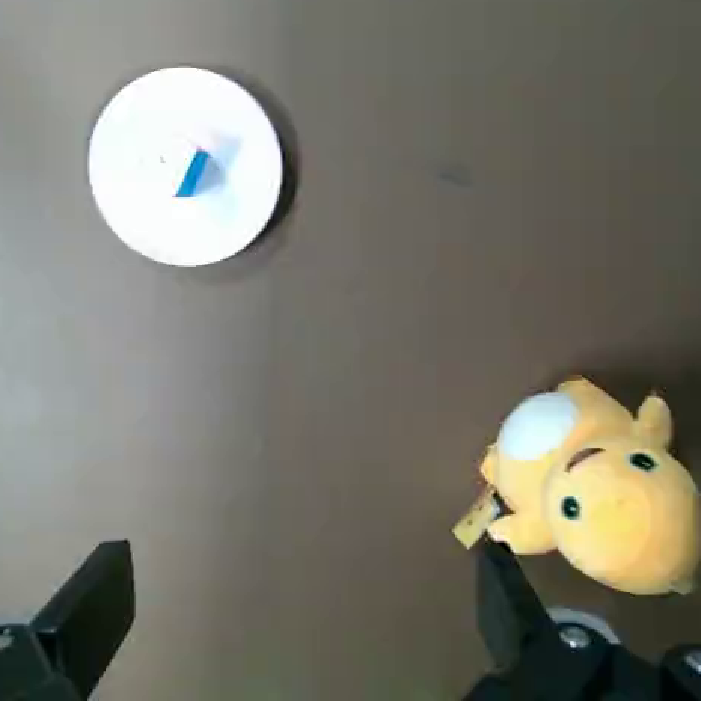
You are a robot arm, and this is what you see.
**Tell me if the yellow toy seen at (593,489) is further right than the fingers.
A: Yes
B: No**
A: Yes

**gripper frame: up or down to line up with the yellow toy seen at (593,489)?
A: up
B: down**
B: down

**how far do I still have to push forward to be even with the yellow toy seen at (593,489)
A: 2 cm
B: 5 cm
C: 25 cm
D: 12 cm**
C: 25 cm

